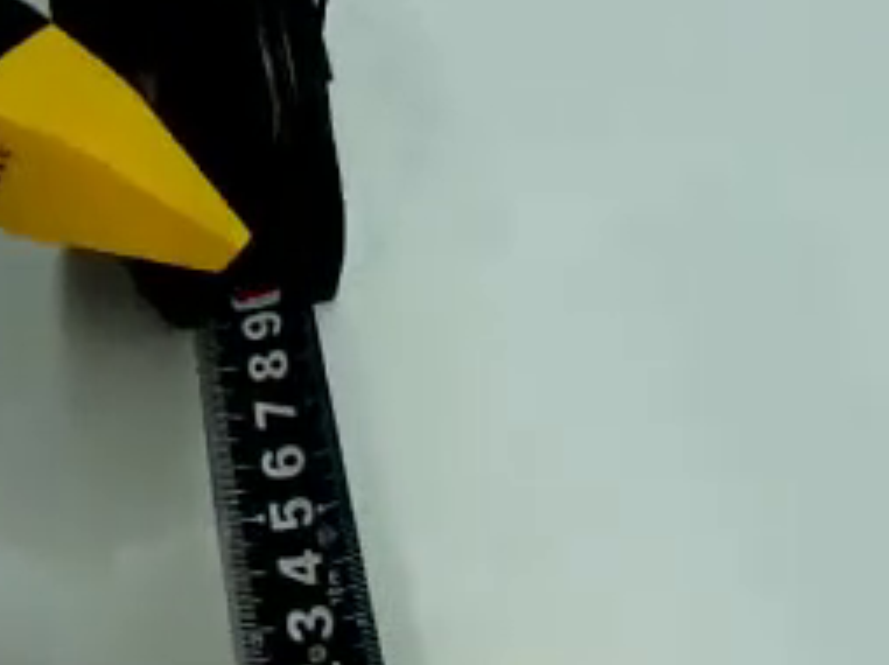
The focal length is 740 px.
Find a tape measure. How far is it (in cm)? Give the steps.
Position in the image: (306, 628)
Endpoints: (226, 560), (358, 541)
Size in pixels = sqrt((358 - 226)^2 + (560 - 541)^2) = 133 px
Real size: about 2.3 cm
Depth = focal length * real size / size in pixels = 740 * 2.3 / 133 = 12.8 cm
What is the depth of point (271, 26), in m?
0.109
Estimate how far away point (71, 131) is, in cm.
9.4
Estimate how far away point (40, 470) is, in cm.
15.0
